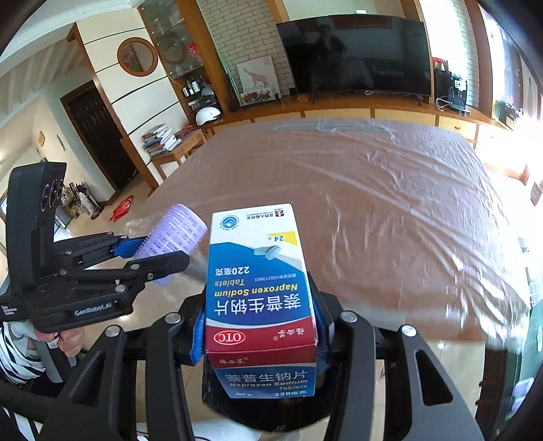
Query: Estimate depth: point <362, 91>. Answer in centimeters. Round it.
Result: 148 cm
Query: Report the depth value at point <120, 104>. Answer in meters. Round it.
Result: 1.36 m
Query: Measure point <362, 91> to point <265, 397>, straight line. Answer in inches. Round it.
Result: 85 in
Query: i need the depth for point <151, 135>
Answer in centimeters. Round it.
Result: 159 cm
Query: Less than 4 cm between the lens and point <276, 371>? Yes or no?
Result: no
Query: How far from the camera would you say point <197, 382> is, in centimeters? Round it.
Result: 15 cm
